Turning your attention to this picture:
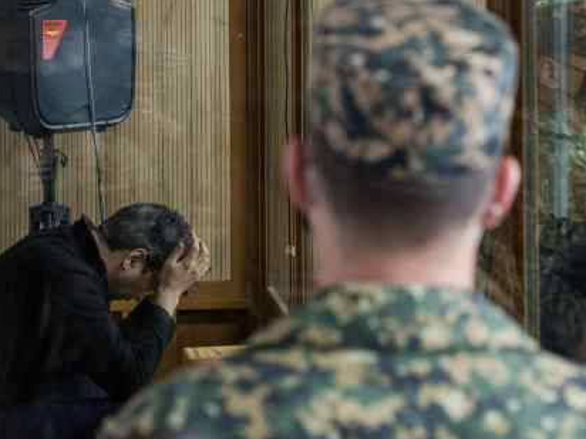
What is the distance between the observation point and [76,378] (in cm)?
267

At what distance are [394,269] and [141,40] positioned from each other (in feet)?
5.57

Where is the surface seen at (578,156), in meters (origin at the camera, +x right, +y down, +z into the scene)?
(0.49, -0.11, 2.27)

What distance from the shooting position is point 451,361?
3.48 feet

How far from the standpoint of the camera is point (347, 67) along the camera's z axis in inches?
42.7

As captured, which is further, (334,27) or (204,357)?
(204,357)

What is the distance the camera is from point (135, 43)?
2701 mm

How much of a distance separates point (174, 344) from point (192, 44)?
24.3 inches

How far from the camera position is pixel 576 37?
2.25 metres

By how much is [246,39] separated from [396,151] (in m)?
1.69

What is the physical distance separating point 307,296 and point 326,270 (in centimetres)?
165

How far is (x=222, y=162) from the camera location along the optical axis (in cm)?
273

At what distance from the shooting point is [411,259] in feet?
3.61

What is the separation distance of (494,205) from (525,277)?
1.20 metres

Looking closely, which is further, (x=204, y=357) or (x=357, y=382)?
(x=204, y=357)

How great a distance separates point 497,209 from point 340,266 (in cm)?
16

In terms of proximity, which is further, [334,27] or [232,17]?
[232,17]

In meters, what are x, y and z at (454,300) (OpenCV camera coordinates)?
(0.13, 0.07, 1.08)

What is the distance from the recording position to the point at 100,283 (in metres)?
2.68

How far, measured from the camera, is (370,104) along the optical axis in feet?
3.54

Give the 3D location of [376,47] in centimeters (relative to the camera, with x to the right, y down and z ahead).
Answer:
(7, -14, 108)
